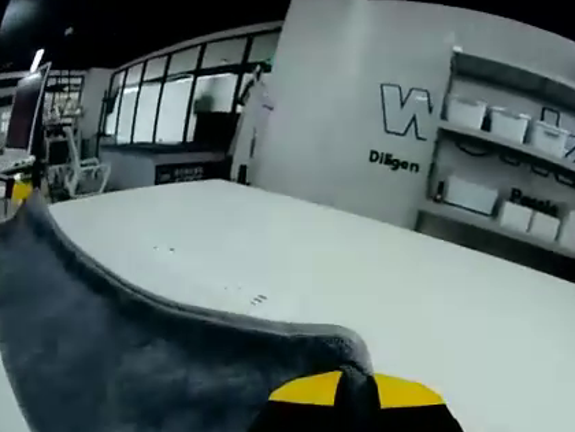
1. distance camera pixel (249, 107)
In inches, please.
98.1 in
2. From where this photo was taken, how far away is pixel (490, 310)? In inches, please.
14.5 in
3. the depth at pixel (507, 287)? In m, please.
0.459 m
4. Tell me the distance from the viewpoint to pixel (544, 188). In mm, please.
1675 mm
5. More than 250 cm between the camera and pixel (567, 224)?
no
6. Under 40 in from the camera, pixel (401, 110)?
no
